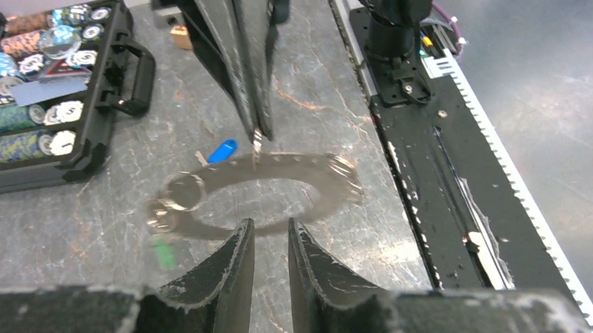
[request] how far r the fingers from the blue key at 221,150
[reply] ~30.7 centimetres
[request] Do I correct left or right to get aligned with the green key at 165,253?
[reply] left
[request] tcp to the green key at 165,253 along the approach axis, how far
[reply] ~10.6 centimetres
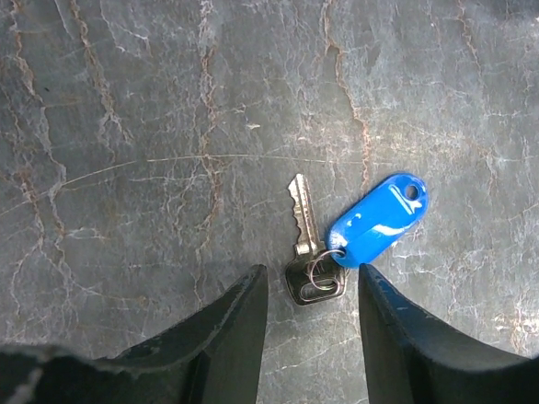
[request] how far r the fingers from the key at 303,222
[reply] ~2.2 centimetres
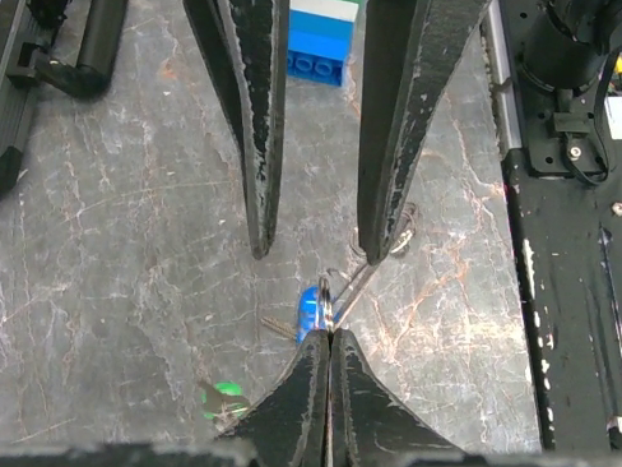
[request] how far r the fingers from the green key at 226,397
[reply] ~24.5 centimetres
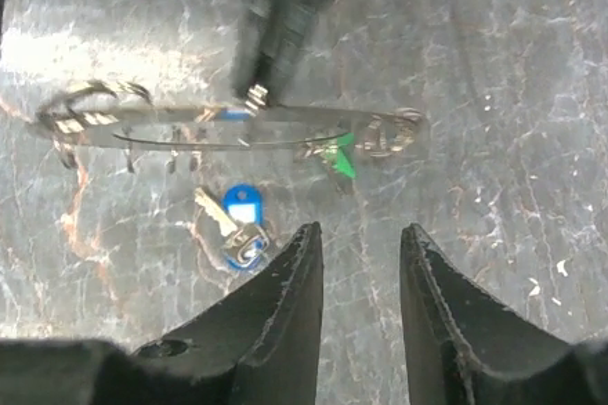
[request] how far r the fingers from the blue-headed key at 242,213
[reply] ~21.0 centimetres
